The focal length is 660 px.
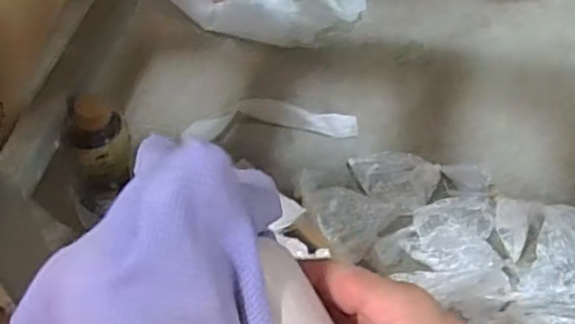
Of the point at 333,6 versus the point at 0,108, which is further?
the point at 333,6

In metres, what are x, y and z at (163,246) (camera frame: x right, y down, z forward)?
(-0.042, 0.028, 0.223)

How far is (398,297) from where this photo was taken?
0.899 feet

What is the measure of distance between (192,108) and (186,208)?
62.8 cm

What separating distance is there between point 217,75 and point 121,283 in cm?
68.6

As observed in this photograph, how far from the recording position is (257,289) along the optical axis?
0.247 m

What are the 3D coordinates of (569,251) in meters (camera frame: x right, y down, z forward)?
(0.294, 0.093, 0.699)

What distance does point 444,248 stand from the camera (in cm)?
72.2

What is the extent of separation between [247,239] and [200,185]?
0.029m

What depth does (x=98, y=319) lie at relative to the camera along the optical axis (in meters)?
0.232

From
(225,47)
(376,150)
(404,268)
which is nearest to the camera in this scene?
(404,268)

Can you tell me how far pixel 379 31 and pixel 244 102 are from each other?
23.7cm

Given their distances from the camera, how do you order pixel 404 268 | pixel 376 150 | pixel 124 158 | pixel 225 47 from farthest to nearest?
pixel 225 47
pixel 376 150
pixel 404 268
pixel 124 158

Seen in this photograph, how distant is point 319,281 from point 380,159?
0.532m

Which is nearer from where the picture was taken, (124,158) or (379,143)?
(124,158)

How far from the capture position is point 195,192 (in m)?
0.227

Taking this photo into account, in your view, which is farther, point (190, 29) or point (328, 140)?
point (190, 29)

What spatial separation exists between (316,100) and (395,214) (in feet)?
0.677

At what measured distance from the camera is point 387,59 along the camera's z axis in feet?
3.035

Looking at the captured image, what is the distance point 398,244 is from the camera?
29.10 inches

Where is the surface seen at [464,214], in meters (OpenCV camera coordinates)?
(0.204, 0.060, 0.768)

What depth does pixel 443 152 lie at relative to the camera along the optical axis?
0.826 meters

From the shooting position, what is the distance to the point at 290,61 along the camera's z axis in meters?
0.909
